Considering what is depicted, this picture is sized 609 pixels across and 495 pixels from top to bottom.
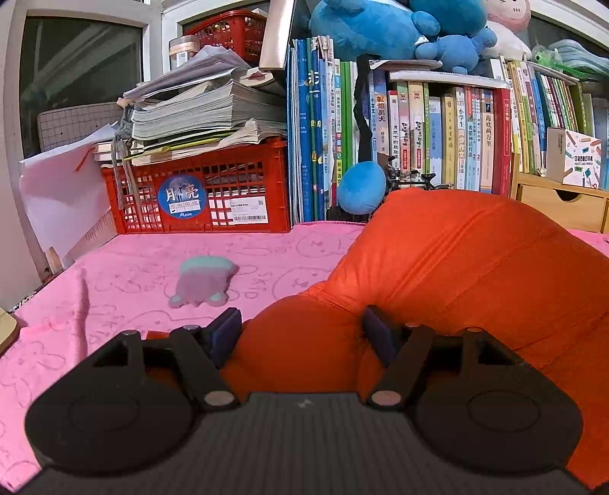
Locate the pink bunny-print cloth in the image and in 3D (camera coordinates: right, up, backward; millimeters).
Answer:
(114,274), at (-257, -39, -323)

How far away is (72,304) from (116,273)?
8.3 cm

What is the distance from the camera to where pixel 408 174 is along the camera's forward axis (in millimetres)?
408

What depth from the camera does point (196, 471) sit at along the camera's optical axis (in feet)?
0.115

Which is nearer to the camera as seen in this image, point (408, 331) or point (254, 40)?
point (408, 331)

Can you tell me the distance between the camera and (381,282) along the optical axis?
0.437ft

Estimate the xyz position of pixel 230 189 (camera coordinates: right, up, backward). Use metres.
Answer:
(-0.110, 0.085, -0.413)

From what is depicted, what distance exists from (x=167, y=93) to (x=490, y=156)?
52.4 cm

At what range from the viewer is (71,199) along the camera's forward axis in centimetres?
37.1

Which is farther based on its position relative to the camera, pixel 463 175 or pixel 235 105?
pixel 463 175

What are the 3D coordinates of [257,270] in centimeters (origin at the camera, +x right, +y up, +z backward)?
(-5.3, -2.8, -31.6)

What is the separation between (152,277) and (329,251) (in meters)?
0.223

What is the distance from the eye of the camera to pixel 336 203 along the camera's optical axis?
0.410m

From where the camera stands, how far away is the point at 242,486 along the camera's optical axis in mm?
34

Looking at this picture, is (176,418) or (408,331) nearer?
(176,418)

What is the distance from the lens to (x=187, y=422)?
47 mm

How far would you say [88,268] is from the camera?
34.5 cm

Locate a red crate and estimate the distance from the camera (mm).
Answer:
(198, 198), 433 mm

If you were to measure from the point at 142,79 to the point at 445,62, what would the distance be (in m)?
0.672

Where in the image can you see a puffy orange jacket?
(457, 267)
